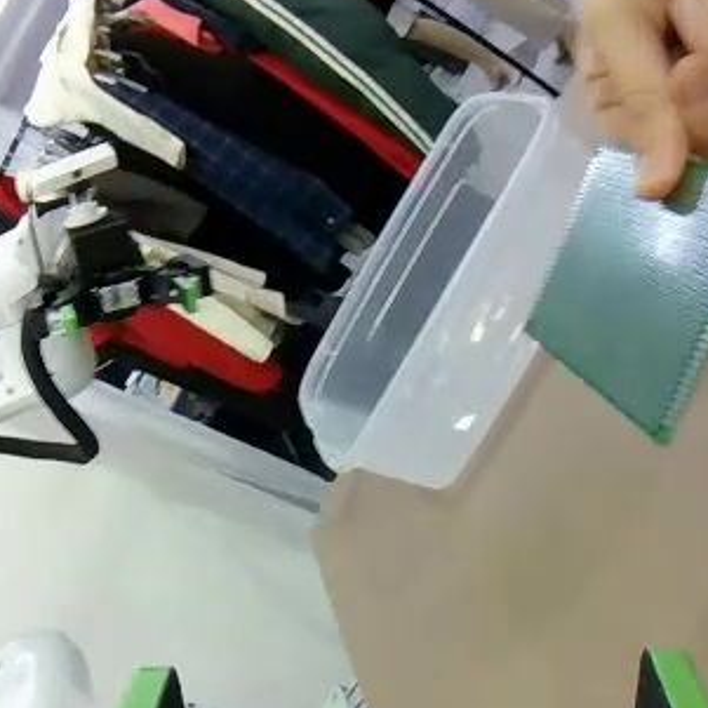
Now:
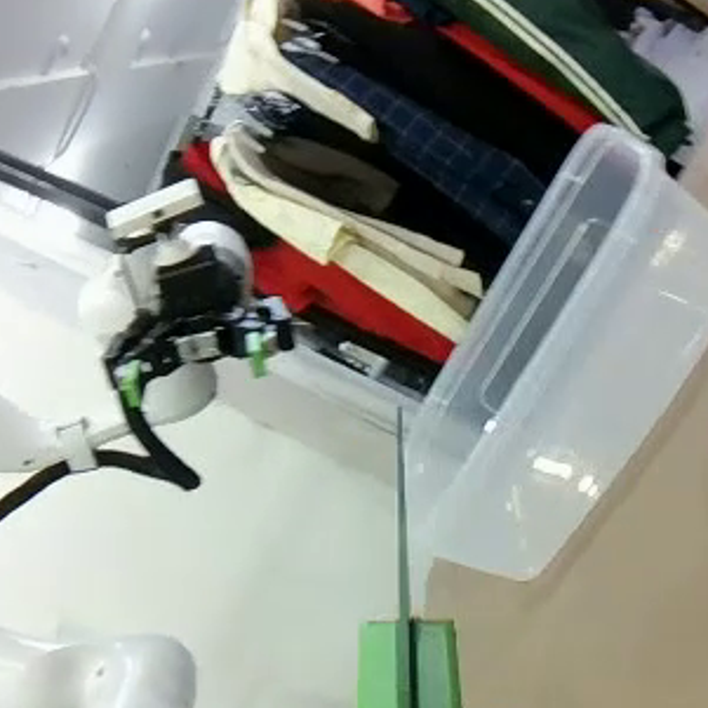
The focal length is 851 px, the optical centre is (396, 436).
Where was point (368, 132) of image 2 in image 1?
[175, 158]
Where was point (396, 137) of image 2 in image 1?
[204, 162]
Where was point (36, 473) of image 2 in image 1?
out of view
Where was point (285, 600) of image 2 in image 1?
[114, 634]
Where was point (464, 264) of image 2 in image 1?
[267, 285]
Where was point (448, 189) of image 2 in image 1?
[253, 211]
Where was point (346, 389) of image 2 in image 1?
[150, 422]
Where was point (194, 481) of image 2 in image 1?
[94, 448]
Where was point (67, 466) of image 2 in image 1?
out of view
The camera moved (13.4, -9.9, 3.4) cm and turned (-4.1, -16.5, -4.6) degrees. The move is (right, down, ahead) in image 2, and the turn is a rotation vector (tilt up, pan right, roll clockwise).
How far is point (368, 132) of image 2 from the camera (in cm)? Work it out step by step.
Match in image 1: (175, 158)
Lens distortion: too large to triangulate
Estimated depth ~ 160.7 cm
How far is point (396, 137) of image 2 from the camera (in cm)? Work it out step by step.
Match in image 1: (204, 162)
Lens distortion: too large to triangulate
Estimated depth ~ 158.5 cm
